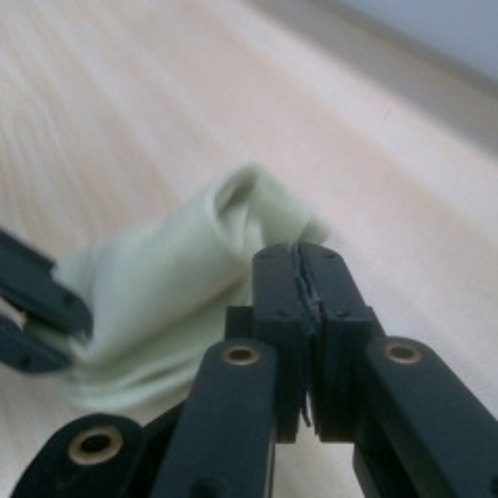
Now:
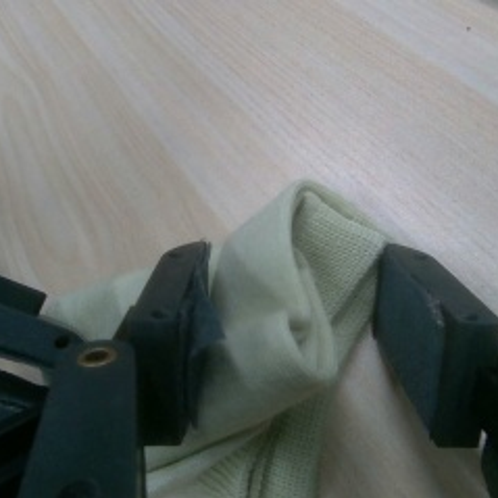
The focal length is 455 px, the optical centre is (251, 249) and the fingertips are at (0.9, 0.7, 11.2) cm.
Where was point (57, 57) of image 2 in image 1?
[69, 90]
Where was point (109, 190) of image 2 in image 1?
[107, 194]
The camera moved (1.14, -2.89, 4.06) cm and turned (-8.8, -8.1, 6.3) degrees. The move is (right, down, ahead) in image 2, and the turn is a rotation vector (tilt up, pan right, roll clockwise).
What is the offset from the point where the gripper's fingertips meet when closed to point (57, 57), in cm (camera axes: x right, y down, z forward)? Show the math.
Same point in image 1: (69, 90)
Lens distortion: small
With the camera's turn undone = (69, 90) rotated by (8.8, 8.1, -6.3) degrees = (111, 35)
Disparity in x = 111 - 57 = 54 px
Pixels from centre = 111 - 251 = -140 px
Depth = (focal length × move right - pixels from centre × move ahead) / disparity = (455 × 1.14 - (-140) × 4.06) / 54 = (518.7 - (-568.4)) / 54 = 1087.1 / 54 = 20.1 cm
Right of the camera = (x - centre x) × depth / focal length = (57 - 251) × 20.1 / 455 = -8.6 cm
Down from the camera = (y - centre y) × depth / focal length = (57 - 249) × 20.1 / 455 = -8.5 cm
From the fingertips = (right, down, depth) - fingertips = (-8.6, -8.5, 20.1) - (0.9, 0.7, 11.2) = (-9.5, -9.2, 8.9) cm
Between the fingers? no
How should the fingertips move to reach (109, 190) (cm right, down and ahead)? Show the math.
Same point in image 1: (107, 194)
Lens distortion: small
With the camera's turn undone = (107, 194) rotated by (8.8, 8.1, -6.3) degrees = (163, 137)
Disparity in x = 163 - 109 = 54 px
Pixels from centre = 163 - 251 = -88 px
Depth = (focal length × move right - pixels from centre × move ahead) / disparity = (455 × 1.14 - (-88) × 4.06) / 54 = (518.7 - (-357.28)) / 54 = 875.98 / 54 = 16.2 cm
Right of the camera = (x - centre x) × depth / focal length = (109 - 251) × 16.2 / 455 = -5.1 cm
Down from the camera = (y - centre y) × depth / focal length = (190 - 249) × 16.2 / 455 = -2.1 cm
From the fingertips = (right, down, depth) - fingertips = (-5.1, -2.1, 16.2) - (0.9, 0.7, 11.2) = (-6.0, -2.8, 5.0) cm
Between the fingers? no
